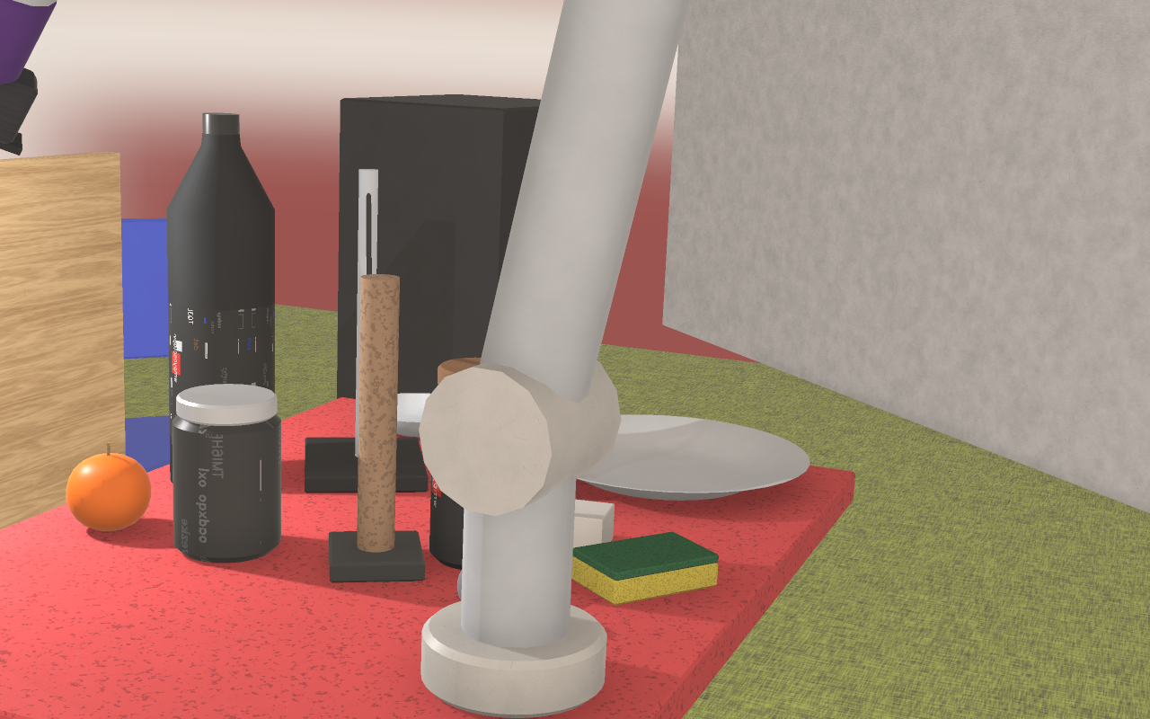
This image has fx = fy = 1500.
Query: dist pixel x=813, y=60 to the sponge at x=644, y=567?
Result: 4.7 m
Query: Any idea how far the plate at x=694, y=459 is from the jar at x=226, y=473?
Result: 0.5 m
Query: Do you think the jar at x=226, y=473 or pixel x=102, y=337 is closer to the camera?
Result: the jar at x=226, y=473
Query: Estimate depth: the sponge at x=644, y=567.
Result: 1.1 m
Query: What's the spatial distance between pixel x=448, y=590 and the bottle at x=220, y=270?
Result: 0.3 m
